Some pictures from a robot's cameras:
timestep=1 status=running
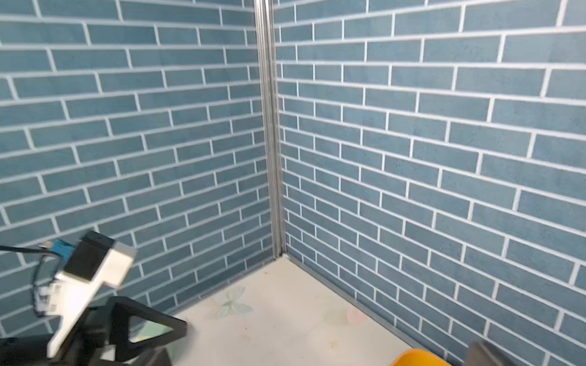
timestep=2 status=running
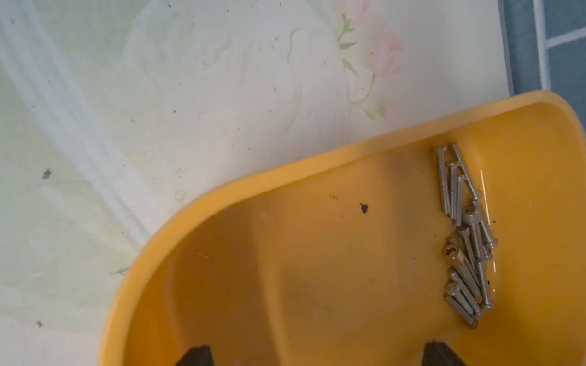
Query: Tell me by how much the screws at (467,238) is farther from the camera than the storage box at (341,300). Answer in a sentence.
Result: That's about 2.9 cm.
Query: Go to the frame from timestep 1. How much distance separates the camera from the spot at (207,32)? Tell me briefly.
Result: Depth: 72.0 cm.
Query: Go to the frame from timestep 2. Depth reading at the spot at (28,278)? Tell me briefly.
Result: 12.9 cm, roughly.
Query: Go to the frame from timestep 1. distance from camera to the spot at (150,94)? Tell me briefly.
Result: About 67.5 cm from the camera.
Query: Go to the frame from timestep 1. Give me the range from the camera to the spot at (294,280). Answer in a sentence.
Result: Its depth is about 89.4 cm.
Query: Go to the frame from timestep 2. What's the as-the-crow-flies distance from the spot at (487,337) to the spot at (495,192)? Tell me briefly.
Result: 9.8 cm
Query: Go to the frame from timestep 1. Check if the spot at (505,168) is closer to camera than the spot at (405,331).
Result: yes
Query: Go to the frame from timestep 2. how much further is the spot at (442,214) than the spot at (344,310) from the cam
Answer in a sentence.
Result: That's about 2.9 cm.
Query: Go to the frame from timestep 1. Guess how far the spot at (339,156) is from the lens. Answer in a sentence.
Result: It's about 73.2 cm away.
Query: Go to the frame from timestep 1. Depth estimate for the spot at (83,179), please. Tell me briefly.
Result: Approximately 63.7 cm.
